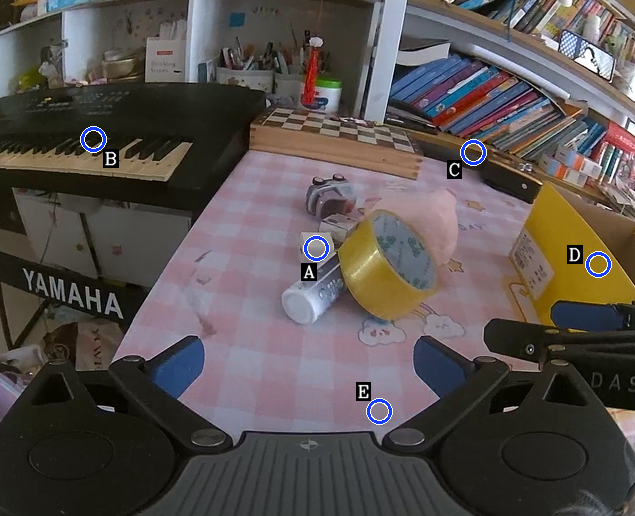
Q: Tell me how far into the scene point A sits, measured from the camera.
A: 317 millimeters
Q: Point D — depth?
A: 237 millimeters
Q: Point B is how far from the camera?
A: 470 millimeters
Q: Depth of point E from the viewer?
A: 218 millimeters
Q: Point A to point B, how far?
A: 461 millimeters
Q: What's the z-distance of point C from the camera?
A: 653 millimeters
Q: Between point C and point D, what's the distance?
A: 483 millimeters
